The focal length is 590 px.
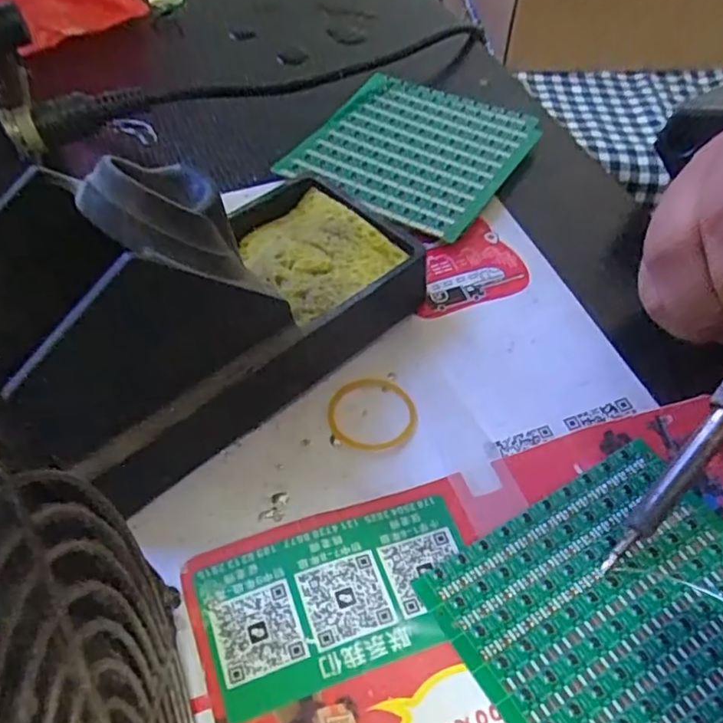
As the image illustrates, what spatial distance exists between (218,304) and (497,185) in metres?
0.164

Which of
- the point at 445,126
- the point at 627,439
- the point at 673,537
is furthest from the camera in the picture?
the point at 445,126

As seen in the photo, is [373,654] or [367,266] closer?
[373,654]

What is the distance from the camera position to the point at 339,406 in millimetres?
215

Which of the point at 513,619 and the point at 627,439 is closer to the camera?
the point at 513,619

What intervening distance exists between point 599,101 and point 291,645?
2.342 ft

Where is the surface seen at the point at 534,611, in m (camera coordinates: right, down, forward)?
(0.050, 0.073, 0.159)

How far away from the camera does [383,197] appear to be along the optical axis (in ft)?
0.916

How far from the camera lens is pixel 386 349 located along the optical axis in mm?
232

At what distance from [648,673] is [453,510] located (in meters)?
0.072

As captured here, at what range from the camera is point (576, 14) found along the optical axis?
0.750 meters

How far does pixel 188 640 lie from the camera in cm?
16.0

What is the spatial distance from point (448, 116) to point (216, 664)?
28.1 cm

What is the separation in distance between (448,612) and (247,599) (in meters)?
0.059

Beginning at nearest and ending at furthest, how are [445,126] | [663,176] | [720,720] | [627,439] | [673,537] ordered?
[720,720] < [673,537] < [627,439] < [445,126] < [663,176]

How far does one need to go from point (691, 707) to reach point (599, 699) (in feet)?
0.081

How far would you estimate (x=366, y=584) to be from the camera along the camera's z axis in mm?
164

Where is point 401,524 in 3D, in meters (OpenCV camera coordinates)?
(0.013, 0.053, 0.179)

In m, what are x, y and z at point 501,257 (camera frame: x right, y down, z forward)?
(0.062, -0.042, 0.265)

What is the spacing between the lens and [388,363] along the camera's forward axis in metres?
0.228

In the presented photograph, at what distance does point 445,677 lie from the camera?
0.149m

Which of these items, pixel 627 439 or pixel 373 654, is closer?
pixel 373 654

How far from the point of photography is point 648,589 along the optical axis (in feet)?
0.533
